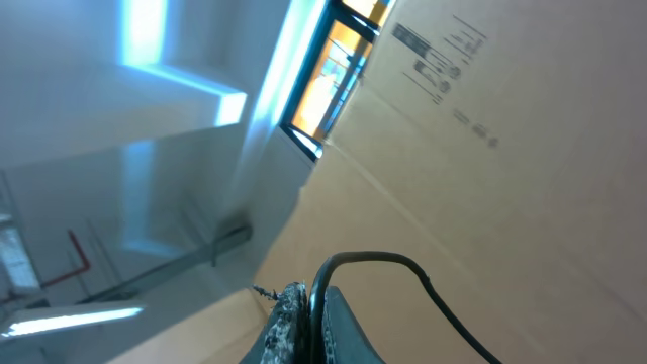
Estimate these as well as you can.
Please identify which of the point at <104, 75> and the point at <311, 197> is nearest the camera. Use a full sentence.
Of the point at <104, 75> and the point at <311, 197>, the camera is closer to the point at <311, 197>.

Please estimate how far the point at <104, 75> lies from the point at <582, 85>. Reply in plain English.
Straight-line distance, the point at <104, 75> to the point at <582, 85>: 286.9 cm.

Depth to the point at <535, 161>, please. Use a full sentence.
Looking through the camera, the point at <535, 161> is about 42.1 cm away.

